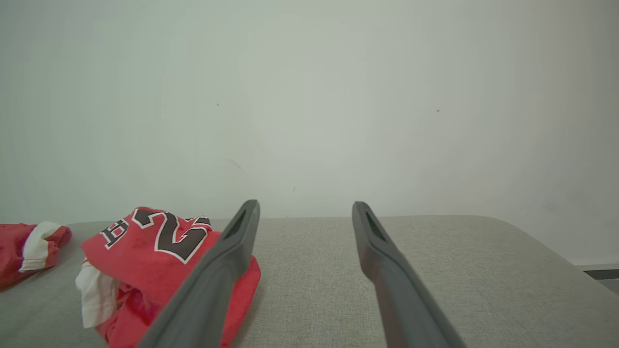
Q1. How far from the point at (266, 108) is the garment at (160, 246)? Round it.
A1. 48cm

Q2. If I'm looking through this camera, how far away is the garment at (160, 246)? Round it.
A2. 21cm

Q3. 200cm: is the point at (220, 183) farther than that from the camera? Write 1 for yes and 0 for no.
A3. 0

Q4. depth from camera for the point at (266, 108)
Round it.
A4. 61cm

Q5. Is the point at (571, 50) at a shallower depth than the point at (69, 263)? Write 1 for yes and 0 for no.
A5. 0

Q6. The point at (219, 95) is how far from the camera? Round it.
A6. 61cm

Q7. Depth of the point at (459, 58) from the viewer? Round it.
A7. 53cm

